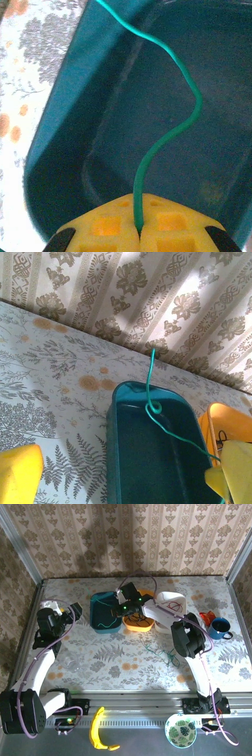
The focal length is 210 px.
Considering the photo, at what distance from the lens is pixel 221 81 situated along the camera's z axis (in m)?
0.161

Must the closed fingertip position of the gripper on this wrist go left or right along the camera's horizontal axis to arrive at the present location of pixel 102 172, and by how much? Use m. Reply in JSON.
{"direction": "left", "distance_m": 0.030}

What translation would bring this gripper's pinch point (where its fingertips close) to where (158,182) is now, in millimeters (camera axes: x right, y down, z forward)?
(22, 14, 85)

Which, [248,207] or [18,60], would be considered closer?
[248,207]

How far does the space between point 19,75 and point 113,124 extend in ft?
0.686

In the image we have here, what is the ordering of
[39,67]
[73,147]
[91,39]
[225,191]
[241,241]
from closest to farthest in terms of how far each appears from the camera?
[241,241], [225,191], [91,39], [73,147], [39,67]

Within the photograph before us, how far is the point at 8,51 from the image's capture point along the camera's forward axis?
1.183ft

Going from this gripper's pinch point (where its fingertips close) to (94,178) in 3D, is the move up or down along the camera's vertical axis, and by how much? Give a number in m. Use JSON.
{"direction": "down", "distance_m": 0.019}

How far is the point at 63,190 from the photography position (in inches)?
7.77

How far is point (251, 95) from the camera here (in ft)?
0.483

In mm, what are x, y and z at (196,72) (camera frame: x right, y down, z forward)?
(60, -46, 173)

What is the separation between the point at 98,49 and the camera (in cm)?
18.5

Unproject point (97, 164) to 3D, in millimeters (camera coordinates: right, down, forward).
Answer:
(-30, 40, 216)

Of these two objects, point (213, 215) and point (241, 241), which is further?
point (213, 215)

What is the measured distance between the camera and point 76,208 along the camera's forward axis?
192 mm

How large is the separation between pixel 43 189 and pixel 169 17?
19.7cm

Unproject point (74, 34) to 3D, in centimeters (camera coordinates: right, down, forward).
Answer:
(-4.2, -7.5, 16.9)

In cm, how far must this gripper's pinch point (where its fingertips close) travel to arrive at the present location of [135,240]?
3.5

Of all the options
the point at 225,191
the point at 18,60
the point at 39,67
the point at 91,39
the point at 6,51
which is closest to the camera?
the point at 225,191

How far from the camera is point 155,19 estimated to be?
0.200 metres

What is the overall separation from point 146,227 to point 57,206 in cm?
14.1

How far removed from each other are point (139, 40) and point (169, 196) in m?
0.151

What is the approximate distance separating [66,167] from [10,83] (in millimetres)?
218

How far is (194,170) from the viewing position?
163mm

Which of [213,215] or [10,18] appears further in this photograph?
[10,18]

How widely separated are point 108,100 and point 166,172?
0.093 metres

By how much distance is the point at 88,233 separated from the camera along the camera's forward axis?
6.2cm
